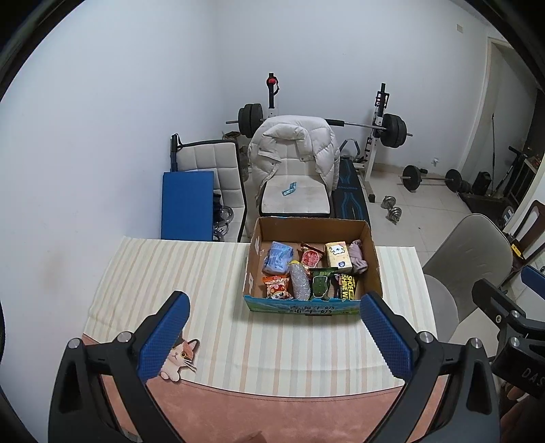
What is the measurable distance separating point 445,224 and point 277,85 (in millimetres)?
2055

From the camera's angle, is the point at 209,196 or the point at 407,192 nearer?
the point at 209,196

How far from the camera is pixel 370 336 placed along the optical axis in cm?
46.0

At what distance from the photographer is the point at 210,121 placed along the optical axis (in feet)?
4.733

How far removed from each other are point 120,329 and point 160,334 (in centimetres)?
64.3

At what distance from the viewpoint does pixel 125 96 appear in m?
0.564

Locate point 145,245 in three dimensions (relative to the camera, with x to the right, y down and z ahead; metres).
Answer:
(-0.485, 0.060, 0.696)

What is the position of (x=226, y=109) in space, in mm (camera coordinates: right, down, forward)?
(-446, -1137, 1714)

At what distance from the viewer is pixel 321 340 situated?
1.544 ft

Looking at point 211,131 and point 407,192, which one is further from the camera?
point 407,192

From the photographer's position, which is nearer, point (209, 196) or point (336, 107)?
point (209, 196)

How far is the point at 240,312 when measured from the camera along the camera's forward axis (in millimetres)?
531

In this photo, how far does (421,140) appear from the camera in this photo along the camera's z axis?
68.88 inches

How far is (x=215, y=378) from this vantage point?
1.342 feet

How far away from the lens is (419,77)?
1233 millimetres

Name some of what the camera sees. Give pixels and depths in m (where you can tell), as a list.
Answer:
- black-and-yellow wipes pack (347, 288): 0.524 m
- open cardboard box (308, 308): 0.478 m
- blue pack (278, 258): 0.587 m
- striped cloth (170, 273): 0.618 m
- clear bottle (300, 281)
- jacket-draped chair (295, 170): 1.390 m

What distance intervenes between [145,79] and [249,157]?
0.871 m

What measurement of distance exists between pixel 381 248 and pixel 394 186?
5.623 ft
